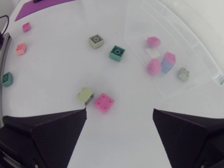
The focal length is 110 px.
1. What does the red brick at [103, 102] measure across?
31mm.
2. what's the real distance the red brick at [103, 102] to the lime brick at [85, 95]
40mm.
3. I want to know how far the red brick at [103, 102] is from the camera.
223mm.
